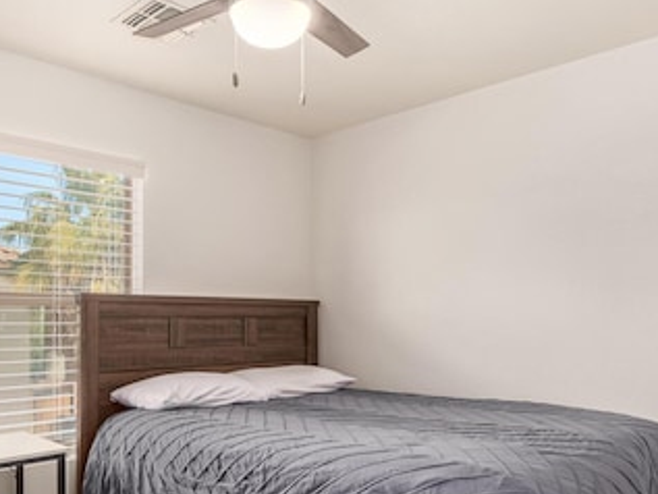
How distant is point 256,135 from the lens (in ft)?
13.4

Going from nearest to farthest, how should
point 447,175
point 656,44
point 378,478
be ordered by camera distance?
point 378,478, point 656,44, point 447,175

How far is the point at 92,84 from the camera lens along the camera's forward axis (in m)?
3.25

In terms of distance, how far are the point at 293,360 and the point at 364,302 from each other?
0.58 metres

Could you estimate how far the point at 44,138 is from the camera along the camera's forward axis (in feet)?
9.99

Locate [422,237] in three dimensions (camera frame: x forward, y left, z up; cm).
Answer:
(372, -54, 4)

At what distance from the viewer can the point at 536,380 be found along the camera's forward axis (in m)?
3.16

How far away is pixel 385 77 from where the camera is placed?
132 inches

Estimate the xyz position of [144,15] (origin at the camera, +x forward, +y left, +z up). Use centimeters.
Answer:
(262, 75, 92)

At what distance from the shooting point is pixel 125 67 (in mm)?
3156

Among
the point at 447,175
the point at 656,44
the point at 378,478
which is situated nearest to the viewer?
the point at 378,478

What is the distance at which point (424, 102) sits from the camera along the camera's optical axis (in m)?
3.75

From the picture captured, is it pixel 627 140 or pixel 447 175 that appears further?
pixel 447 175

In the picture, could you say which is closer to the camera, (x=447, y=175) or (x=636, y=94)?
(x=636, y=94)

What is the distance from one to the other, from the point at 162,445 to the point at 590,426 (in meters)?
1.63

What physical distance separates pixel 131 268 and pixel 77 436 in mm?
958

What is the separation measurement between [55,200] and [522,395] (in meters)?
2.53

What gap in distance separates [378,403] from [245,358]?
3.09ft

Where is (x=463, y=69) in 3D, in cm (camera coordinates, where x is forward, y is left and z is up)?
(328, -66, 87)

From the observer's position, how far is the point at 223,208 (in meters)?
3.83

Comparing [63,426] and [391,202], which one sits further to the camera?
[391,202]

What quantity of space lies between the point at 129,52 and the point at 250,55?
1.82 ft

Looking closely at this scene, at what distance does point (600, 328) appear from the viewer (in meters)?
2.98
